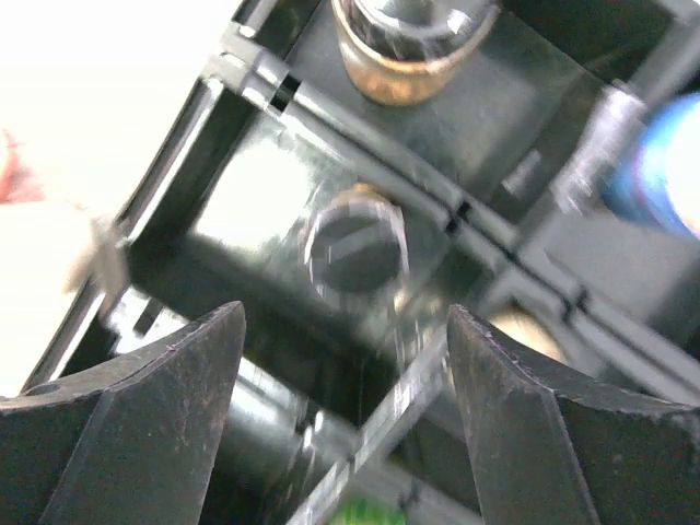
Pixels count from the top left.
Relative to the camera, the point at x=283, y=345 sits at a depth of 9.5 inches.
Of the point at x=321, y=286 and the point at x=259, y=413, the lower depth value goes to the point at x=321, y=286.
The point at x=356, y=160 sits 7.1 inches from the camera.
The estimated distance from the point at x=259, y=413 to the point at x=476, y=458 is 4.9 inches.
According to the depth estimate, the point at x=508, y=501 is 3.4 inches from the camera.
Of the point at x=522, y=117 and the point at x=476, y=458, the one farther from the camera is the point at x=522, y=117.
